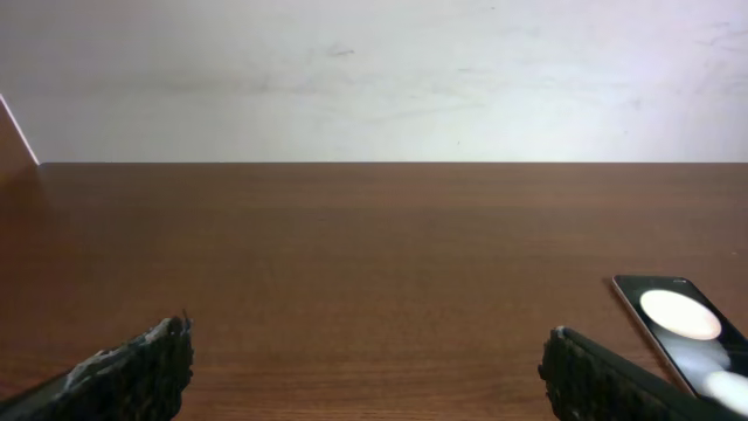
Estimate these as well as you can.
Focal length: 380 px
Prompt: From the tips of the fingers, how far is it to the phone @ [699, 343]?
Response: 0.342 m

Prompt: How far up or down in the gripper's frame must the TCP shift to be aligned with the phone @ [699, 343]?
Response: 0.157 m down

